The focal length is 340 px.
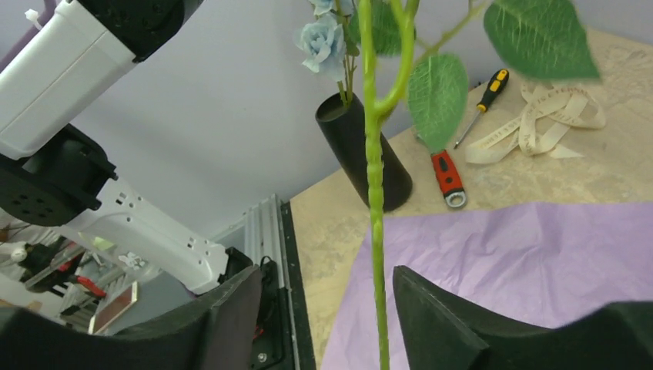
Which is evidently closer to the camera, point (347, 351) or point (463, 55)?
point (347, 351)

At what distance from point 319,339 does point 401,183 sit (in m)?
0.285

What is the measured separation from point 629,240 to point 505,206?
14.5cm

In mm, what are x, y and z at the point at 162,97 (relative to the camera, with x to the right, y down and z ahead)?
(-321, -173, 626)

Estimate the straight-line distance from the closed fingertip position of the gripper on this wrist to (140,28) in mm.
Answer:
223

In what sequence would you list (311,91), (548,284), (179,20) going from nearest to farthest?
(179,20) < (548,284) < (311,91)

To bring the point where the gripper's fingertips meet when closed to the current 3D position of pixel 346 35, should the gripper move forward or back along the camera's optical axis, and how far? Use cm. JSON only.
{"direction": "forward", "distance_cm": 24.4}

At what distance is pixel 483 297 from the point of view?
16.64 inches

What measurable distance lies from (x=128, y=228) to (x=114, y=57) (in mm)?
220

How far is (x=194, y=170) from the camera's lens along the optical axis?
0.732 metres

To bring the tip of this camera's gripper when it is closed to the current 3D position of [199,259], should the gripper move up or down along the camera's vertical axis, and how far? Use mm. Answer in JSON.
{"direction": "down", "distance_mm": 61}

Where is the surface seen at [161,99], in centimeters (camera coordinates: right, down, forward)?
(-32.4, -16.9, 62.8)

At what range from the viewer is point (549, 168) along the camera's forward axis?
0.497 metres

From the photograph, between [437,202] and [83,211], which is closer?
[83,211]

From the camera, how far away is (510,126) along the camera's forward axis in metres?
0.576

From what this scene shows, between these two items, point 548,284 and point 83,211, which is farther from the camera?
point 548,284

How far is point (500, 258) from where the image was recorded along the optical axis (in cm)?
44.3

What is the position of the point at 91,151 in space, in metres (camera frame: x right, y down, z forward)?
(-0.267, -0.042, 0.366)

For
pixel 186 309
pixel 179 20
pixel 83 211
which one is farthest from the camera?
pixel 83 211

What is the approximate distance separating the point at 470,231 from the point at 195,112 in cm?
54.4

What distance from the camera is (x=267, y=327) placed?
568mm

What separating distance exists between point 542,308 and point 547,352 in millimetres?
418

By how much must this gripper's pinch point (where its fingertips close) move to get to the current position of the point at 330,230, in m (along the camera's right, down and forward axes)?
(-0.001, 0.045, 0.504)

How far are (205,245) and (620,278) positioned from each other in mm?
515

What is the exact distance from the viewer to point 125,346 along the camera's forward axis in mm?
46

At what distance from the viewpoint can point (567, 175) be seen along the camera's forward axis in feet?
1.557

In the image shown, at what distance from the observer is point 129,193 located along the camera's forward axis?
40.4 cm
